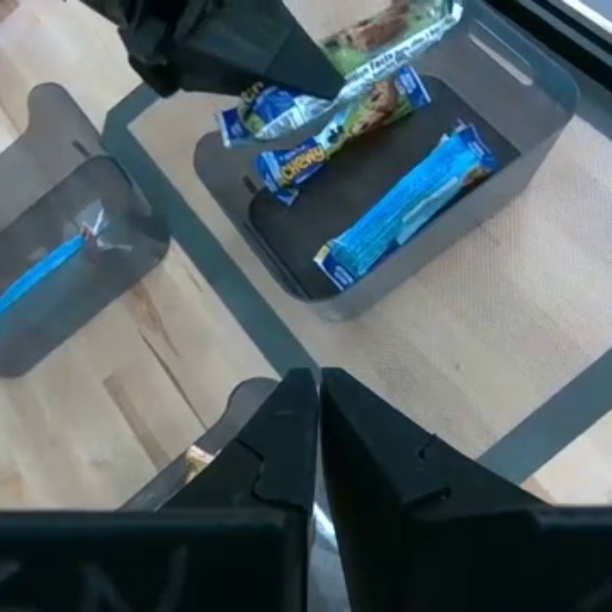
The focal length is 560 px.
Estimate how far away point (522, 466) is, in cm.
32.5
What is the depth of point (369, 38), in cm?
26.1
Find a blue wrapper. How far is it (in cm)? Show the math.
Position in the image: (459, 162)
Edges: (326, 272), (483, 143)
Apparent size = √((483 - 326)² + (272 - 143)²) = 203 px
Real size ≈ 13.4 cm
Distance from the camera = focal length · real size / apparent size = 560 · 13.4 / 203 = 37.0 cm
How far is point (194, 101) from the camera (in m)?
0.459
